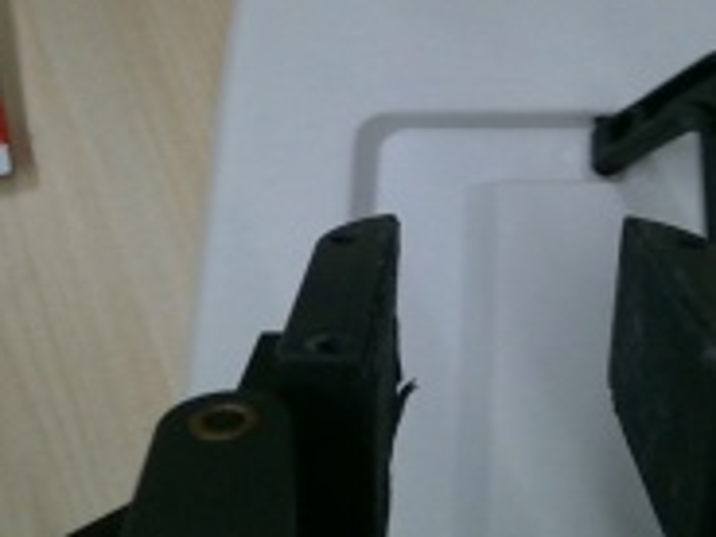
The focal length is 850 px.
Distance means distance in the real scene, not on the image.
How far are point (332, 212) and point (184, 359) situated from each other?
0.056m

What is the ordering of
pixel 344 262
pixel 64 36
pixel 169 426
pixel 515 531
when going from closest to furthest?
pixel 169 426 → pixel 344 262 → pixel 515 531 → pixel 64 36

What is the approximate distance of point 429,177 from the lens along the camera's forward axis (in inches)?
7.38

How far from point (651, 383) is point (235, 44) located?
144mm

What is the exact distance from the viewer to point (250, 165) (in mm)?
194

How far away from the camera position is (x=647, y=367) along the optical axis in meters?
0.090

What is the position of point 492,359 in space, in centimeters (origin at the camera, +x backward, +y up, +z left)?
(-17.9, -1.9, -2.9)

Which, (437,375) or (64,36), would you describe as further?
(64,36)

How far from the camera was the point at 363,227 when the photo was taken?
107 millimetres

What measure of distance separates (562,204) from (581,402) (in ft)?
0.139

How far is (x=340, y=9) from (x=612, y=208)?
0.257 ft

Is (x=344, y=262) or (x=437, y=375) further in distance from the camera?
(x=437, y=375)

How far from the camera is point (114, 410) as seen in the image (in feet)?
0.701

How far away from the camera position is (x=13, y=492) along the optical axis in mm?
214

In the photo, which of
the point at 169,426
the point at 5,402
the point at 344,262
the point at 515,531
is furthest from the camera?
the point at 5,402

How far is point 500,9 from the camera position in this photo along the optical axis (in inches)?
7.49

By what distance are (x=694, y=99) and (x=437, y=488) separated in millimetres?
93

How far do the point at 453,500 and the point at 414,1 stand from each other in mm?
112

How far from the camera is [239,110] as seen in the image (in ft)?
0.648

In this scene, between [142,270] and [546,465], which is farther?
[142,270]

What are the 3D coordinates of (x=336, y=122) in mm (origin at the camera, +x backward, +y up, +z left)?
(-193, 33, 5)

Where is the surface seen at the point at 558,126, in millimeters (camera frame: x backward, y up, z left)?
(-184, 32, -45)

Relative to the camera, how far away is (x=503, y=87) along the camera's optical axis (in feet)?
0.614
